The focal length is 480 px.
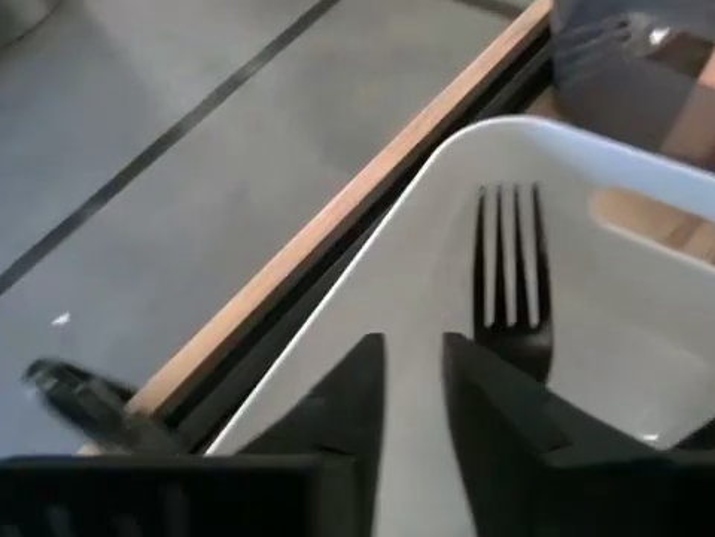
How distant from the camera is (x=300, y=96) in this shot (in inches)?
60.16

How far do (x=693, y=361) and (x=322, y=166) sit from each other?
127.8cm

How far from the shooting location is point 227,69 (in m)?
1.678

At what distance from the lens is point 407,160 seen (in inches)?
8.43

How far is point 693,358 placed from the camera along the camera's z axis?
149 millimetres

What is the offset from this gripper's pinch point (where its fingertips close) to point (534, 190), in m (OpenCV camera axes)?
(0.039, -0.043, 0.034)

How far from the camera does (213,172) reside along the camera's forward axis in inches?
57.12

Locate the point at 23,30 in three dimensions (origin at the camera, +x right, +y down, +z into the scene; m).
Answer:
(-1.450, -1.032, 2.128)

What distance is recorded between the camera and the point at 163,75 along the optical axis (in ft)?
5.718

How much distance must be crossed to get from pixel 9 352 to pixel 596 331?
154.3 centimetres

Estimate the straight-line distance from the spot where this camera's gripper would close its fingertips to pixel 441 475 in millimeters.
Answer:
79

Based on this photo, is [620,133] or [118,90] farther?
[118,90]

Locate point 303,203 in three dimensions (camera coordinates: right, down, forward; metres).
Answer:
(-0.147, -0.176, 1.321)

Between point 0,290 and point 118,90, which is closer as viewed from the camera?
point 0,290

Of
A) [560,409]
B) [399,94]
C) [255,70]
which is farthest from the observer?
[255,70]

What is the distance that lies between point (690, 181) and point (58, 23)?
8.555ft

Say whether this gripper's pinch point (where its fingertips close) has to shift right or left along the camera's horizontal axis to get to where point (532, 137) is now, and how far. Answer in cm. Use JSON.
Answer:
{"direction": "right", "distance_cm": 3.5}

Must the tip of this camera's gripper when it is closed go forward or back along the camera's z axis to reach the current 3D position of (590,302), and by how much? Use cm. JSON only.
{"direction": "forward", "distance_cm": 5.5}

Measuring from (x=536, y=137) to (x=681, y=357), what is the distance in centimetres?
8.7

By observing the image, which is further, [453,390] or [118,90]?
[118,90]

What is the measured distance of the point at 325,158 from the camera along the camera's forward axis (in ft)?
4.532

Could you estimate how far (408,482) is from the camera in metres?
0.166

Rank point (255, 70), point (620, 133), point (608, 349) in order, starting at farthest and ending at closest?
point (255, 70) → point (620, 133) → point (608, 349)

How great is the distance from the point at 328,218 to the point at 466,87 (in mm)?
95

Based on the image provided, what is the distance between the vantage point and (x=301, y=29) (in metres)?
1.700

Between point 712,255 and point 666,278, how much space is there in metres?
0.065

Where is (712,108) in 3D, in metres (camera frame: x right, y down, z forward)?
(0.141, -0.064, 0.186)
